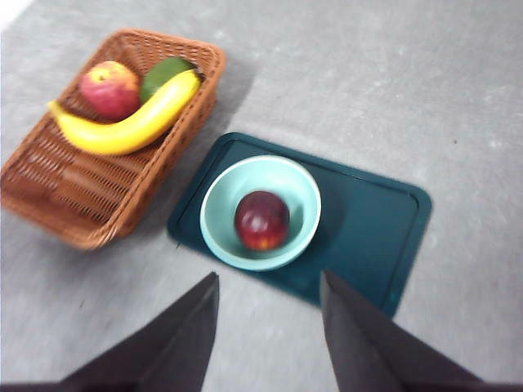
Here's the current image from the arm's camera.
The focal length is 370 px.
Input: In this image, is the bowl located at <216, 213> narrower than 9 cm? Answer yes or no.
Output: no
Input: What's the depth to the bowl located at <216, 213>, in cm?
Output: 38.6
